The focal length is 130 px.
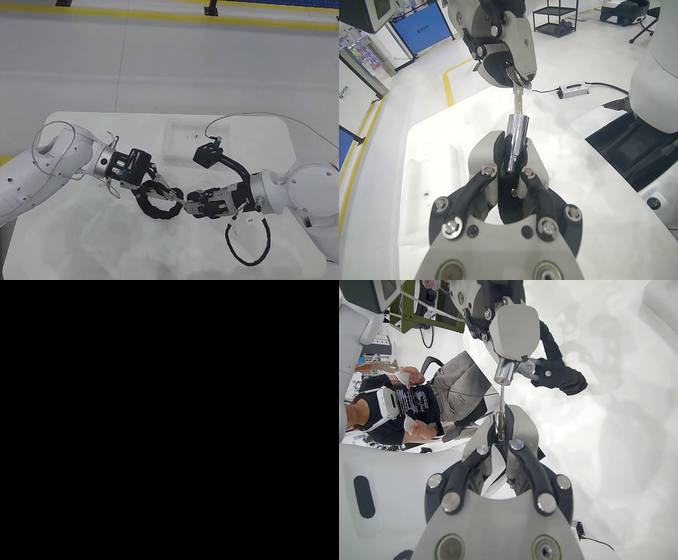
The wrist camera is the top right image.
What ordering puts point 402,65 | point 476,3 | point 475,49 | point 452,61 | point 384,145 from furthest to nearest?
point 402,65 > point 452,61 > point 384,145 > point 475,49 > point 476,3

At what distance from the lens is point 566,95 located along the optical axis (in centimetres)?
128.8

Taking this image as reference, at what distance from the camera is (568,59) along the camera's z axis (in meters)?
1.698

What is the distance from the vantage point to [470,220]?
0.211 ft

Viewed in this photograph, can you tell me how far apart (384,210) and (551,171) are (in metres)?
1.635

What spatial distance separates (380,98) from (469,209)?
13.806 feet

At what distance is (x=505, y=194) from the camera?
0.105 meters

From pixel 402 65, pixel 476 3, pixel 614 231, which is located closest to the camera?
pixel 476 3

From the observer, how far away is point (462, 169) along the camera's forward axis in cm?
41.1

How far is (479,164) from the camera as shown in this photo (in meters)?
0.091

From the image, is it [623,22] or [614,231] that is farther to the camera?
[623,22]

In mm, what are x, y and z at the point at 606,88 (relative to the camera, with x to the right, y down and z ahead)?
(1072, -547, 1225)

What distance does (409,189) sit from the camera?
37.0 centimetres

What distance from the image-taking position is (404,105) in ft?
7.492

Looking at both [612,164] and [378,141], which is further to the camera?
[378,141]

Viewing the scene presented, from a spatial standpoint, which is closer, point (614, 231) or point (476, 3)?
point (476, 3)

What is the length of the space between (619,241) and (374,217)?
6.043 ft

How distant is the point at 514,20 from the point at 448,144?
0.383 meters

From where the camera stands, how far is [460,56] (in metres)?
2.840

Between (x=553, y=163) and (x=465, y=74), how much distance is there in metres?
2.434

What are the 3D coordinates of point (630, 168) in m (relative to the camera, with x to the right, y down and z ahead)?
(0.605, 0.122, 0.554)

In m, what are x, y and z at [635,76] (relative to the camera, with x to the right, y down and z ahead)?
(0.353, -0.172, 0.300)

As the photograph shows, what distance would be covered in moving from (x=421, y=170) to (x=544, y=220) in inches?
18.74
